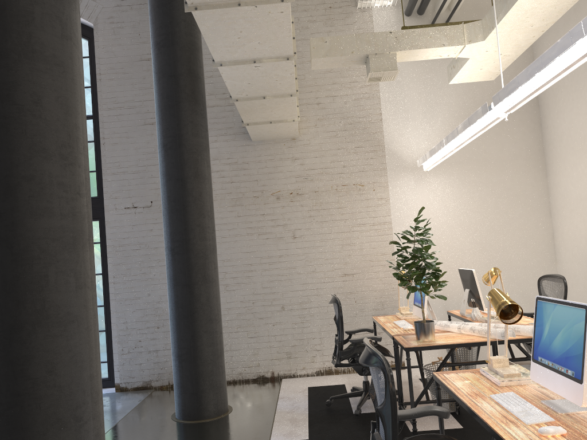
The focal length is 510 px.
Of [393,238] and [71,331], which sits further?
[393,238]

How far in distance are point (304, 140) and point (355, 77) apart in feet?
3.39

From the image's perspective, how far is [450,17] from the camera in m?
6.33

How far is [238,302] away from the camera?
6372 mm

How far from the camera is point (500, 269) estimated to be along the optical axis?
6312 mm

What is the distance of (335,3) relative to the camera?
6550 mm

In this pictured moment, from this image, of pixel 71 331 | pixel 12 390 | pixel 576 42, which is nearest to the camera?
pixel 12 390

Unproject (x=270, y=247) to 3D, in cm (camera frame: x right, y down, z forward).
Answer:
(-29, 24, 640)

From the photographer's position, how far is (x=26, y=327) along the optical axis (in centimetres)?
191

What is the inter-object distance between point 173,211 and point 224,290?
5.52 feet

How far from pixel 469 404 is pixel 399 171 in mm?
4289

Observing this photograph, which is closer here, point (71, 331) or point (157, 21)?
point (71, 331)

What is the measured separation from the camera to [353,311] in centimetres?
633

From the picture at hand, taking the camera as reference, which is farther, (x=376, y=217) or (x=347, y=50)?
(x=376, y=217)

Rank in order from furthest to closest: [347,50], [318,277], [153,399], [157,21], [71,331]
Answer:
[318,277] > [153,399] > [157,21] > [347,50] > [71,331]

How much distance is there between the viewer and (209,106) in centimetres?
652

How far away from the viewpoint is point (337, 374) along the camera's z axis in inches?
247

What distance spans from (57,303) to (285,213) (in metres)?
4.54

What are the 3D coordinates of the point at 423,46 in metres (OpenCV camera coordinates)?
(1.06, -1.47, 4.13)

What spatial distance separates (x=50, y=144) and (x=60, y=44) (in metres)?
0.44

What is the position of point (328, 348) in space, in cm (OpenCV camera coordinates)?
(44, 149, 631)

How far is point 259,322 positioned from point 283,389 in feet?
3.00

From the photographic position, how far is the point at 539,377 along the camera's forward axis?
7.99ft
